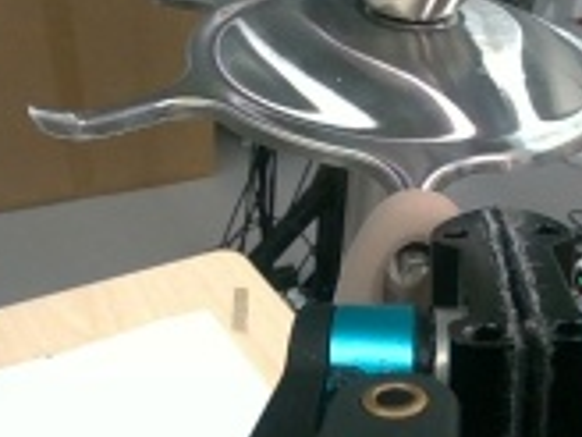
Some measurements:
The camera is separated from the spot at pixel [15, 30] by 1.80 m.
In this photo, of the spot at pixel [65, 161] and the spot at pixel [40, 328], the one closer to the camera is the spot at pixel [40, 328].
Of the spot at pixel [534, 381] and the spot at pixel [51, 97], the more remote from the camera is the spot at pixel [51, 97].
